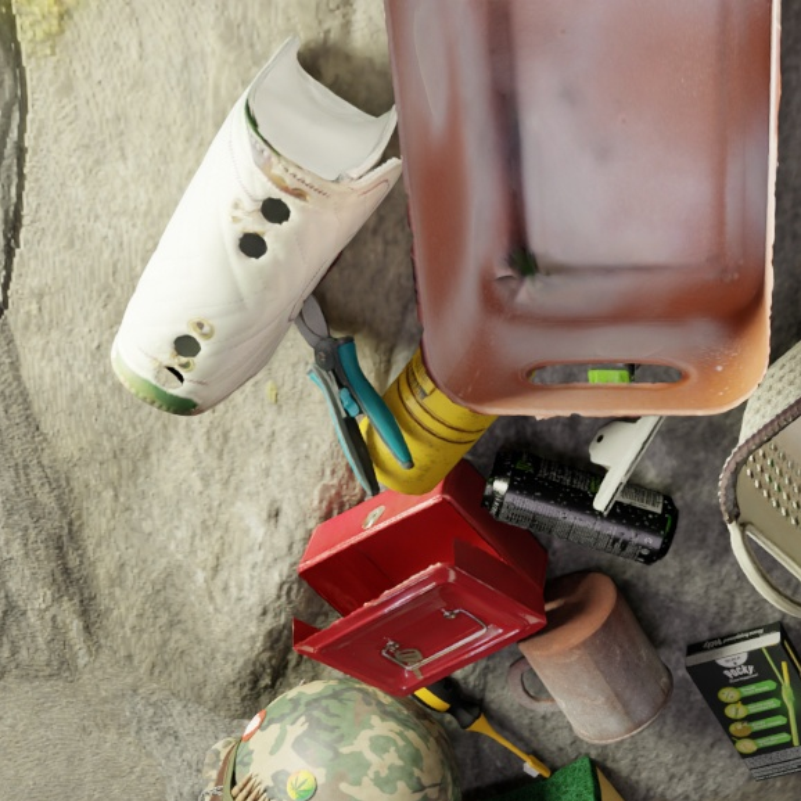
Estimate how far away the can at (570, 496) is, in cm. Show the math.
Edge pixels: (487, 476), (676, 531)
Physical size across the view ≈ 14.0 cm
Apparent size = √((676 - 487)² + (531 - 476)²) = 197 px
Focal length ≈ 1270 px
Distance from the camera = focal length · physical size / apparent size = 1270 · 14.0 / 197 = 90.3 cm
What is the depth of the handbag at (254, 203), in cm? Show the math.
Edge pixels: (345, 100), (134, 395)
Physical size across the view ≈ 21.5 cm
Apparent size = √((345 - 134)² + (395 - 100)²) = 363 px
Distance from the camera = focal length · physical size / apparent size = 1270 · 21.5 / 363 = 75.2 cm
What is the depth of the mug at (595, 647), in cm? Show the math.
Edge pixels: (548, 581), (639, 730)
Physical size across the view ≈ 13.6 cm
Apparent size = √((639 - 548)² + (730 - 581)²) = 175 px
Distance from the camera = focal length · physical size / apparent size = 1270 · 13.6 / 175 = 98.7 cm
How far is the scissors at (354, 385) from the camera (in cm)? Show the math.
Edge pixels: (302, 303), (380, 488)
Physical size across the view ≈ 13.2 cm
Apparent size = √((380 - 302)² + (488 - 303)²) = 201 px
Distance from the camera = focal length · physical size / apparent size = 1270 · 13.2 / 201 = 83.4 cm
